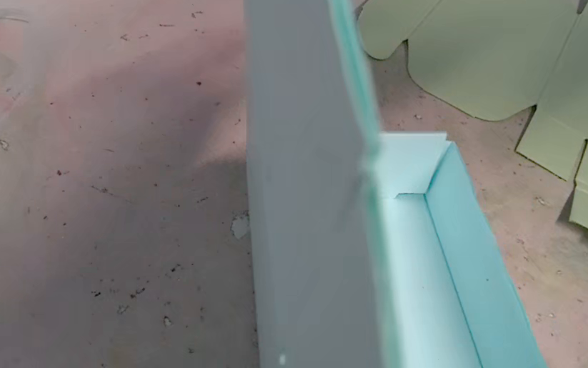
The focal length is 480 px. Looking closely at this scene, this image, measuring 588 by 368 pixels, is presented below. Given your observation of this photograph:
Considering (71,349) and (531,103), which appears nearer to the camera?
(71,349)

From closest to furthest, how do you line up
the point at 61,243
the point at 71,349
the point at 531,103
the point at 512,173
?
the point at 71,349
the point at 61,243
the point at 512,173
the point at 531,103

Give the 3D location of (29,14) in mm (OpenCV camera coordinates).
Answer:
(-182, -107, 332)

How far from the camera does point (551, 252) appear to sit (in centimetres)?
27.7

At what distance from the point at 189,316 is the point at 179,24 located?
21.1cm

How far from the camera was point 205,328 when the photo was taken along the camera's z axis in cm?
21.8

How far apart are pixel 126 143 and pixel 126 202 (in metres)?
0.04

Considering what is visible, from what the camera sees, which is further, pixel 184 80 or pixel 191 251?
pixel 184 80

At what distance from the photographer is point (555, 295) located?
25.9cm

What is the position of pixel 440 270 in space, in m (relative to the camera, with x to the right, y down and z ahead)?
(0.070, 0.041, 0.233)

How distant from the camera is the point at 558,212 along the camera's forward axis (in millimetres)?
296

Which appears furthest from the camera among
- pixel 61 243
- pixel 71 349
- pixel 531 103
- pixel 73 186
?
pixel 531 103

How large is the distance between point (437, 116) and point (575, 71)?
139 millimetres

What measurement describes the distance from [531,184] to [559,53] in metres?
0.15

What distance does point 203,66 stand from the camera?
327mm

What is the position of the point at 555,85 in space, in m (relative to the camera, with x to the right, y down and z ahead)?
(0.194, -0.066, 0.371)

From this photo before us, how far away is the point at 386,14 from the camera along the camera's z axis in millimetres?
386

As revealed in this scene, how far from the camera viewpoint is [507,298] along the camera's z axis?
0.20 m

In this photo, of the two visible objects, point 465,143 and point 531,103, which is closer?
point 465,143

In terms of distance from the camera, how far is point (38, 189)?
0.25 metres

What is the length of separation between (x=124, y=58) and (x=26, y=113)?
0.234 ft

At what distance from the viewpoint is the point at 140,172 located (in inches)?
10.45

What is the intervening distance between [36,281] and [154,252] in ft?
0.18
